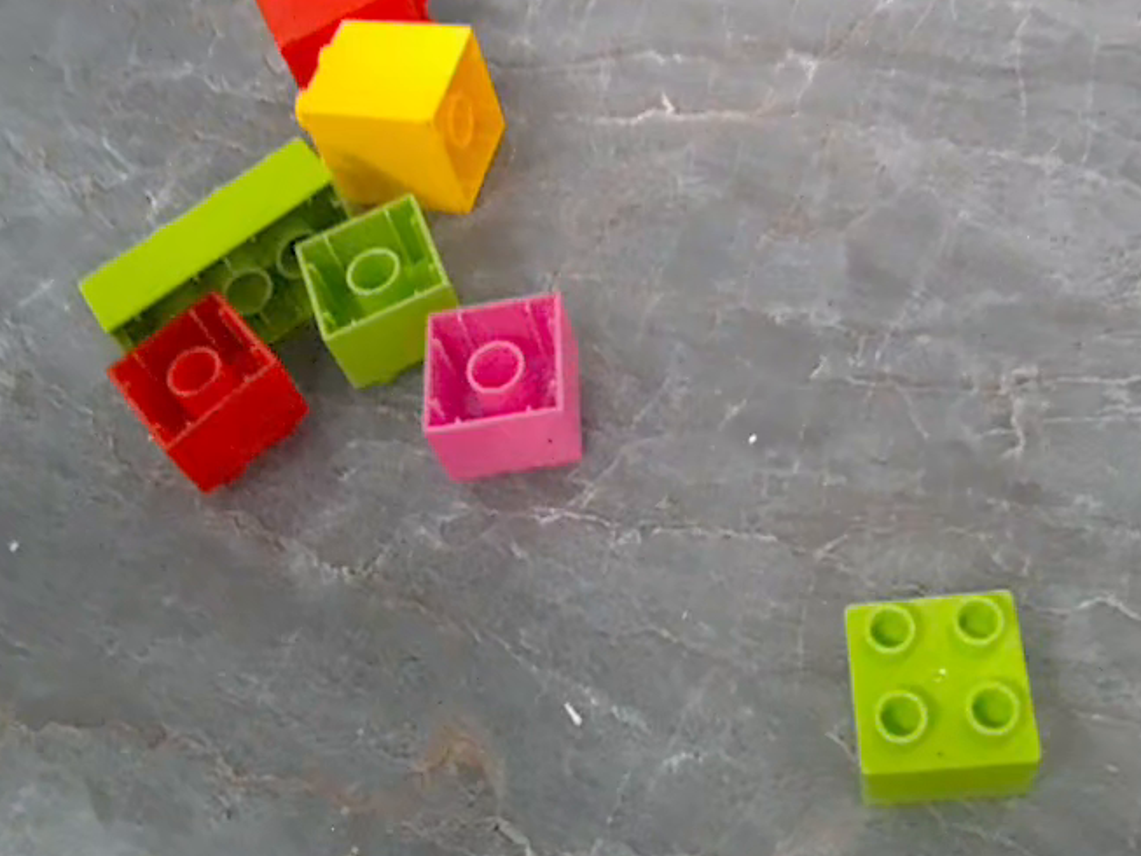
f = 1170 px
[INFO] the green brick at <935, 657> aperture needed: 3.1 centimetres
